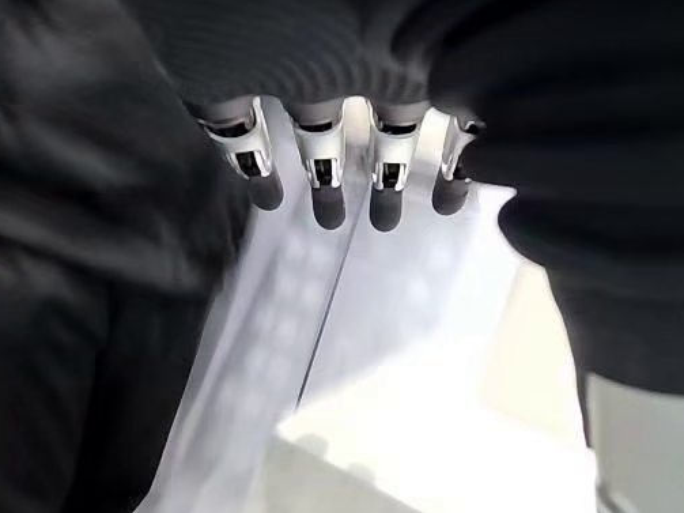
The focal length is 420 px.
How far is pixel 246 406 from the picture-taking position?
29.36 inches

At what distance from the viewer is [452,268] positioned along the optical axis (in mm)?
637

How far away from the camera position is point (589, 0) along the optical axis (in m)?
0.04

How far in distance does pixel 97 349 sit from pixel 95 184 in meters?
0.17

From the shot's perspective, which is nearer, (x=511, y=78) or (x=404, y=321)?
(x=511, y=78)

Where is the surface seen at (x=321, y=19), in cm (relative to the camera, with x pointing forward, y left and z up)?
(6.6, 0.3, 3.5)

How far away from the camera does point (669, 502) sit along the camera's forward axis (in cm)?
6.6

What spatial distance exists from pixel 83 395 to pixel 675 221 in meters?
0.53

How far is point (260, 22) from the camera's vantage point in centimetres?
6.9

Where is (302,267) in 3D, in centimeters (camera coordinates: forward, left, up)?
(73.2, 6.9, -1.9)

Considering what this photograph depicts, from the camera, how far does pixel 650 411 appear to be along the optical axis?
0.06 meters

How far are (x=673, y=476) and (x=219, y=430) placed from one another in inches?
31.49

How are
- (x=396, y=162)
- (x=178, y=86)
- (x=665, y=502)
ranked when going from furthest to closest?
1. (x=396, y=162)
2. (x=178, y=86)
3. (x=665, y=502)

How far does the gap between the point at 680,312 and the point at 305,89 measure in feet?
0.24

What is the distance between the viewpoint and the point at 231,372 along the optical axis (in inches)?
30.11

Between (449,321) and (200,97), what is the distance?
0.58m

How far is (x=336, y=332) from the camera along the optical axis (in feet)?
2.29

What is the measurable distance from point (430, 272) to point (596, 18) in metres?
0.61

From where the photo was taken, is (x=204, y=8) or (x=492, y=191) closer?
(x=204, y=8)

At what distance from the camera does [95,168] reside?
442 millimetres

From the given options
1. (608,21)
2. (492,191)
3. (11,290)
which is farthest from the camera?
(492,191)

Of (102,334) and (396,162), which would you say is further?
(102,334)

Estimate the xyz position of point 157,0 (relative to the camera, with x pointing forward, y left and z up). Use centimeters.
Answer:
(6.8, 2.8, 3.9)
